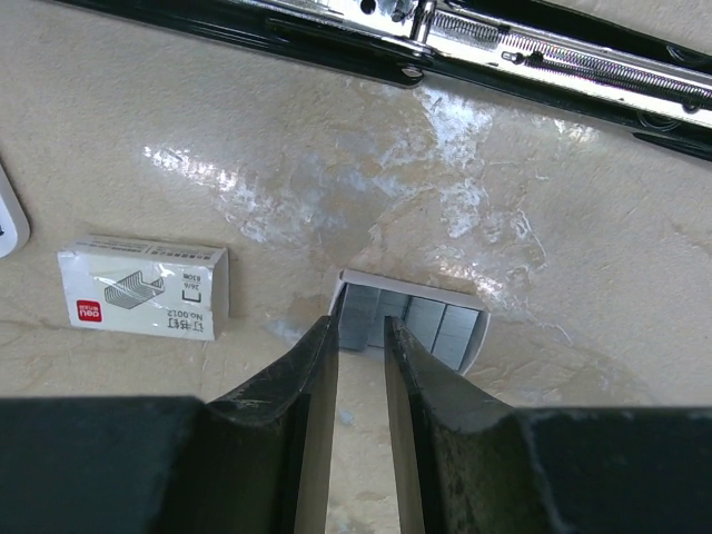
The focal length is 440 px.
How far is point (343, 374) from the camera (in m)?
0.186
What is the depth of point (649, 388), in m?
0.186
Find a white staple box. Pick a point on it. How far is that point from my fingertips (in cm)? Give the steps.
Where the fingertips would meet: pixel (360, 326), depth ≈ 14.9 cm
White staple box: pixel (146, 289), depth ≈ 15.4 cm
Ahead = object depth - fingertip depth = 15.4 - 14.9 = 0.5 cm
Right of the fingertips ≈ -7.6 cm
Down from the fingertips ≈ -1.2 cm
Total distance = √(ahead² + right² + down²) = √(0.5² + (-7.6)² + (-1.2)²) = 7.7 cm
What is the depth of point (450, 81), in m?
0.143
